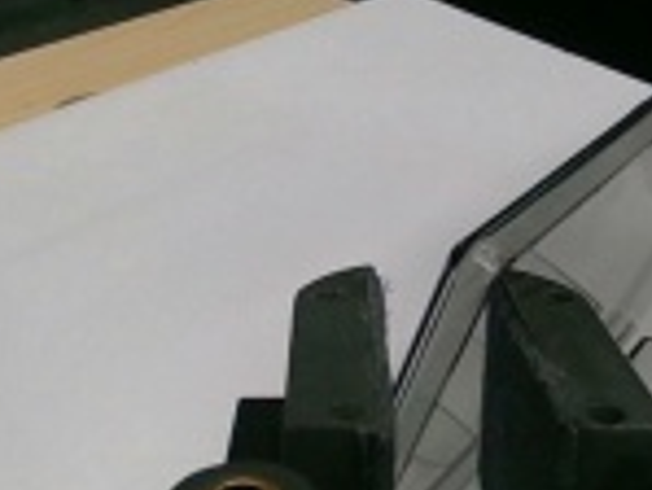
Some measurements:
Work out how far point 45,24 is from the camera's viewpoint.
The camera is 217.1 cm from point 45,24.
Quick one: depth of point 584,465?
Approximately 7.4 cm.
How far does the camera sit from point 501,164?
About 46.6 cm from the camera.
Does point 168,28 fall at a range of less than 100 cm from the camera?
Yep
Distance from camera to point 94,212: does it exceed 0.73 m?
Nope
